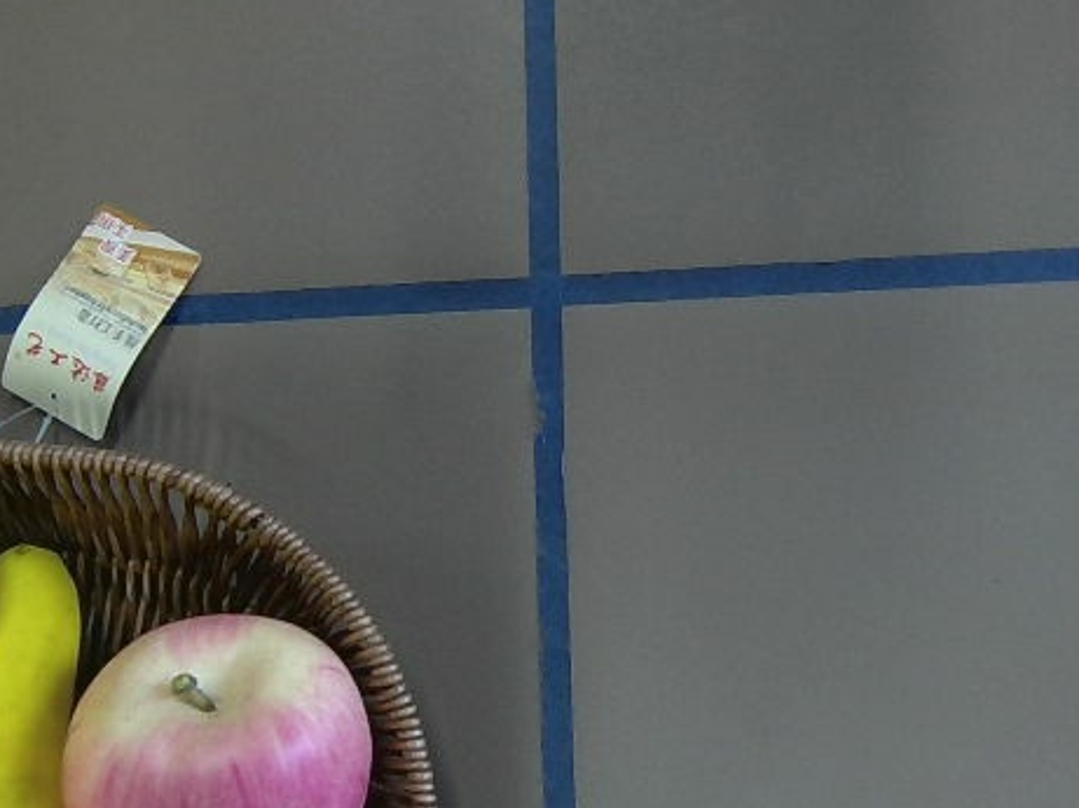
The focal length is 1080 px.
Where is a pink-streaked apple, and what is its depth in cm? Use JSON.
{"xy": [218, 767], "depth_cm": 27.2}
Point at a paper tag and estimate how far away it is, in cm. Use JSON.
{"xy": [101, 319], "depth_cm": 36.3}
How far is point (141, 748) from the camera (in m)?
0.274
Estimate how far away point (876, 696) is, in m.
0.336
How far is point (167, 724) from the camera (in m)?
0.279
